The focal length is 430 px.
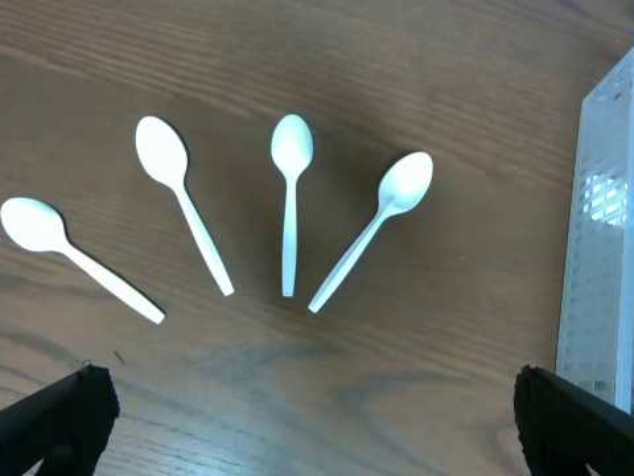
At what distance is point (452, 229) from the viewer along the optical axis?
37.8 cm

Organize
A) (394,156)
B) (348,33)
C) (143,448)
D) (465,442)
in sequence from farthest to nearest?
1. (348,33)
2. (394,156)
3. (465,442)
4. (143,448)

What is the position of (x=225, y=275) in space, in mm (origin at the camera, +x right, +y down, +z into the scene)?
(-75, 31, 348)

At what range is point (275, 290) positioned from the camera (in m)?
0.35

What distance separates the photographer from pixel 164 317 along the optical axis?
13.24 inches

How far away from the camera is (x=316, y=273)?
0.36m

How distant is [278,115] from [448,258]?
0.654 ft

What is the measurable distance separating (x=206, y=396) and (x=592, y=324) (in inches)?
11.59

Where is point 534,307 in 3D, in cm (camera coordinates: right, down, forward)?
(18.4, 5.9, 36.4)

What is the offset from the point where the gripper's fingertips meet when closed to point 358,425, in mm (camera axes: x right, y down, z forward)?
(34, 109, 232)

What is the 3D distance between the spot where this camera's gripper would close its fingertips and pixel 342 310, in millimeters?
257

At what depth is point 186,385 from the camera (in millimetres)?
324

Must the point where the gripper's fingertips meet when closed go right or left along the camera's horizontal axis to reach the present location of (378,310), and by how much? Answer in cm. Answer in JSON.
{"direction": "right", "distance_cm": 5.3}

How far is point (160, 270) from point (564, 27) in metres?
0.47

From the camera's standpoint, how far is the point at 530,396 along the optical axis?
8.9cm

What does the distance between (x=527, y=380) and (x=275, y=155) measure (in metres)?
0.32

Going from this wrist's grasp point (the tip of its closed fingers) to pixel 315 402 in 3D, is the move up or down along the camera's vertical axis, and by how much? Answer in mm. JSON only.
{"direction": "down", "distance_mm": 92}

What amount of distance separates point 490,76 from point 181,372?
0.40m

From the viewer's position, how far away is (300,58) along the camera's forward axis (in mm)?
416

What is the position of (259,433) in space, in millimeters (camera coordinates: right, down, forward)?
(-43, 146, 319)

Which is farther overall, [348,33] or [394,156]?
[348,33]

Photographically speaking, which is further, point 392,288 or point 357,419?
point 392,288

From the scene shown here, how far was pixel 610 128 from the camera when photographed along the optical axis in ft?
1.18

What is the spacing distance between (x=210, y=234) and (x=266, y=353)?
0.354 feet

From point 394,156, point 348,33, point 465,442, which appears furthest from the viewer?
point 348,33

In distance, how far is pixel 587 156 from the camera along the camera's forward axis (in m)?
0.39

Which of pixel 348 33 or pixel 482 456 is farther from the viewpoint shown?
pixel 348 33
